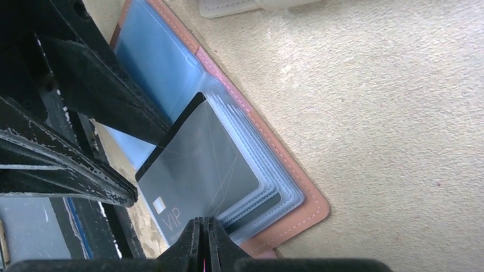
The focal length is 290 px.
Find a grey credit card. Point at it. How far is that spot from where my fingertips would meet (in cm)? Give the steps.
Where the fingertips would meet: pixel (204, 232), depth ≈ 14.6 cm
Grey credit card: pixel (195, 175), depth ≈ 15.4 cm
Ahead = object depth − fingertip depth = 15.4 − 14.6 = 0.8 cm
Right of the fingertips ≈ -0.5 cm
Down from the fingertips ≈ -2.9 cm
Total distance = √(ahead² + right² + down²) = √(0.8² + (-0.5)² + (-2.9)²) = 3.0 cm
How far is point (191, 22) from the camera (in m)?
0.15
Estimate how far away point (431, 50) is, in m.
0.09
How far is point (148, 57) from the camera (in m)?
0.16
